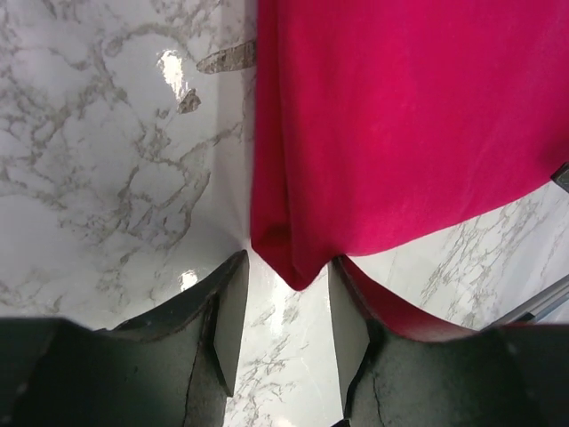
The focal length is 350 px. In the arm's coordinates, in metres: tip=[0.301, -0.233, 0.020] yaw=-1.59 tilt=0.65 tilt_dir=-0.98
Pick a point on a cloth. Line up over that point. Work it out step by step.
Cloth: pixel (412, 116)
Spot straight below the gripper: (285, 258)
Gap right in the image ≈ 0.065 m
Gap up in the image ≈ 0.052 m
Image right, in the arm's axes = (cos(yaw), sin(yaw)) = (cos(-1.59), sin(-1.59)) = (-0.019, -1.000)
Image up, in the arm's axes = (-sin(yaw), cos(yaw)) = (1.000, -0.019)
Move = gap right × image right + gap up × image up = 0.065 × (-0.019, -1.000) + 0.052 × (1.000, -0.019) = (0.051, -0.066) m
Target = tip + move = (0.301, -0.233) + (0.051, -0.066) = (0.352, -0.299) m
Distance to move = √(0.051² + (-0.066)²) = 0.083 m
Lined up to begin with (within 0.02 m)? 0.083 ≥ 0.02, so no
